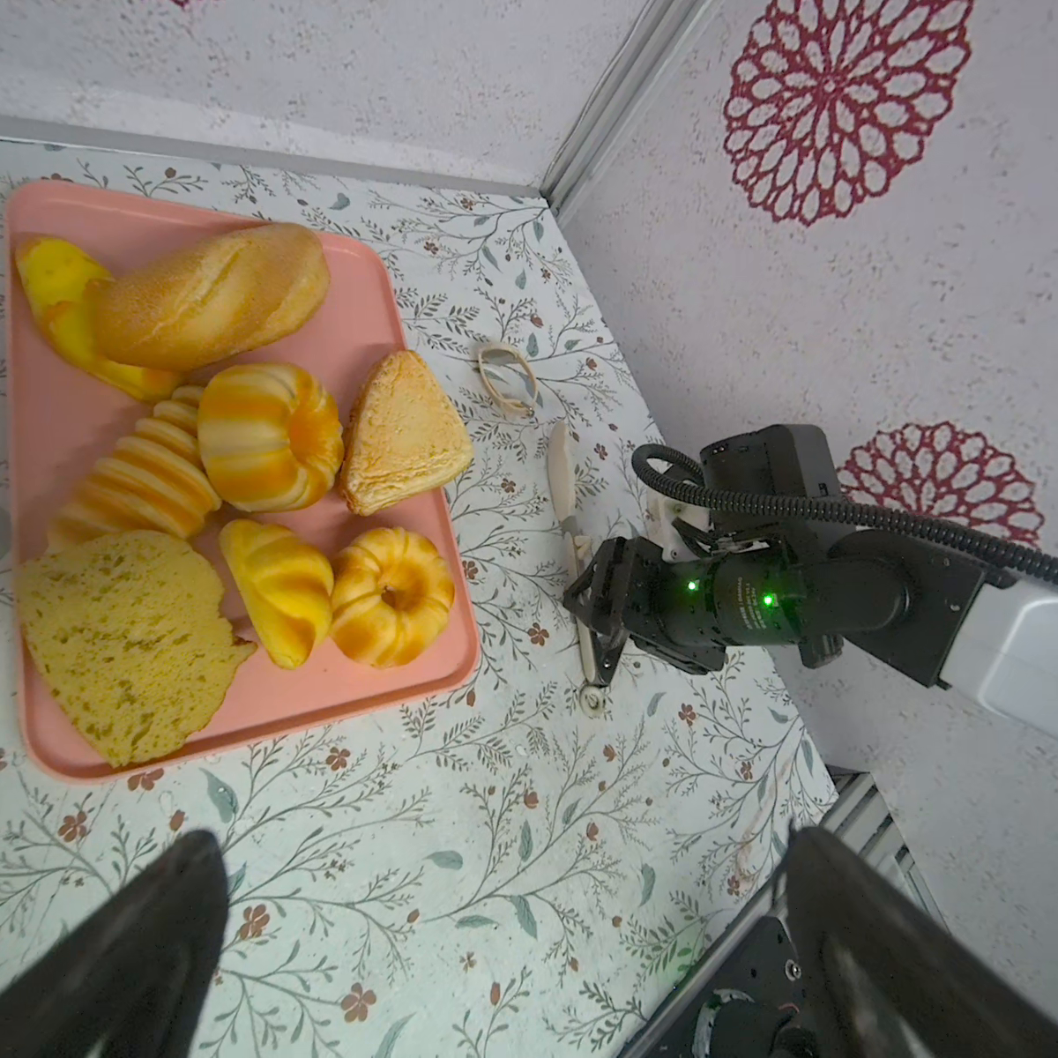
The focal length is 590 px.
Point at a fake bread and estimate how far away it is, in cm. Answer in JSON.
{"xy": [269, 450], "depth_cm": 34.7}
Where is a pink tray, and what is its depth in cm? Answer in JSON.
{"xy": [41, 450], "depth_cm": 35.3}
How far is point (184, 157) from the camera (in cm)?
49.3
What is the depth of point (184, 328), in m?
0.356
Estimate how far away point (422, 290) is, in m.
0.567
